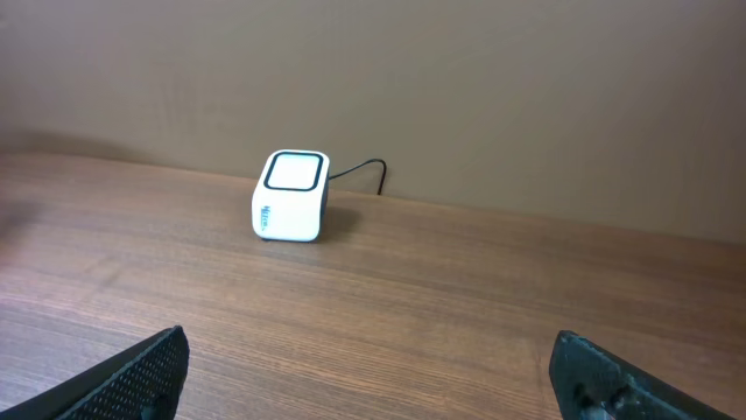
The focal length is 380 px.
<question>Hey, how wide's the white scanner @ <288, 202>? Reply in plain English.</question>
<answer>The white scanner @ <288, 202> has a width of 9.2 cm.</answer>
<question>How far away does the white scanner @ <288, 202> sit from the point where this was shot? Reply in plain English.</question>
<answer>The white scanner @ <288, 202> sits 48.2 cm from the camera.</answer>
